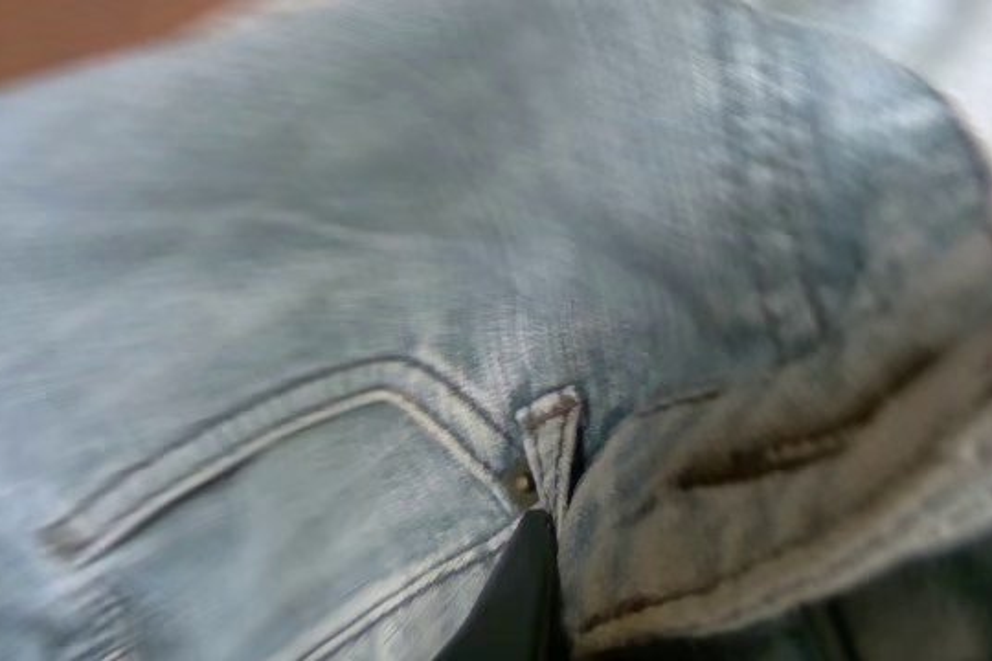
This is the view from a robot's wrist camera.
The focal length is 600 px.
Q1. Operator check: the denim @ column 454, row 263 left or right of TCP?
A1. That's left.

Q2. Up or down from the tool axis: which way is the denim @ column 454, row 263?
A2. Shift up.

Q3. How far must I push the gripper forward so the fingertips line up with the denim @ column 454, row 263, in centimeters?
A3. 6.1 cm in the pointing direction.

